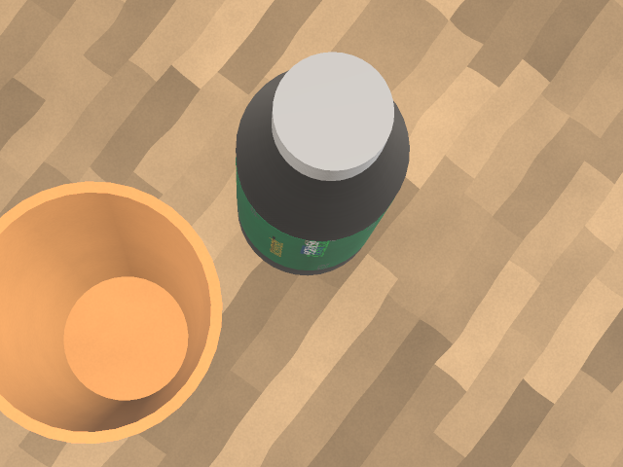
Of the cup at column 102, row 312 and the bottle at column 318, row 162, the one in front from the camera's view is the bottle.
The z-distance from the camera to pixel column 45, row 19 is 45.4 cm.
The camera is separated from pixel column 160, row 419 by 33.1 cm.
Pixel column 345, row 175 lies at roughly 31.9 cm from the camera.
